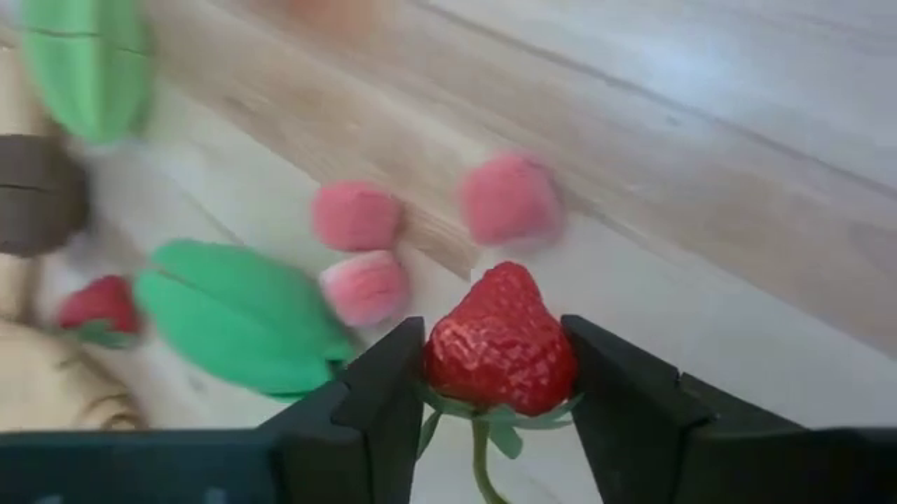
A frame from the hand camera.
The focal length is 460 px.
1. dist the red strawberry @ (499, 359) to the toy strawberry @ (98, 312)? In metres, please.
0.230 m
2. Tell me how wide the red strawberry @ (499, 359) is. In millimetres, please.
29 mm
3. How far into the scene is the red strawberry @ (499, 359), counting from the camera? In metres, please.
0.088 m
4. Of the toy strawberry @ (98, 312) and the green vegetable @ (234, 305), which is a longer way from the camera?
The toy strawberry
